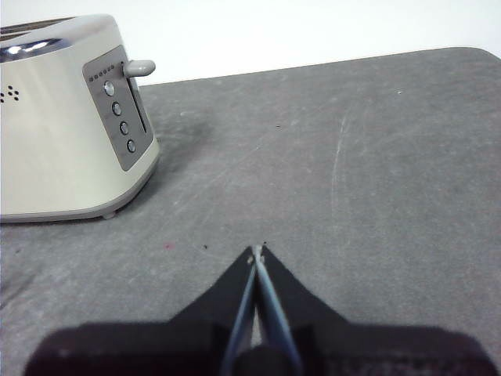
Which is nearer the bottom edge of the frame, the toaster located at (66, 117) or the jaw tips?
The jaw tips are nearer the bottom of the frame than the toaster located at (66, 117).
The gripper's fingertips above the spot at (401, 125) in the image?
No.
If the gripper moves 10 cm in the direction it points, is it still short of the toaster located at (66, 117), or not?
Yes.
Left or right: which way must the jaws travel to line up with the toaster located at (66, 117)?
I'd say left.
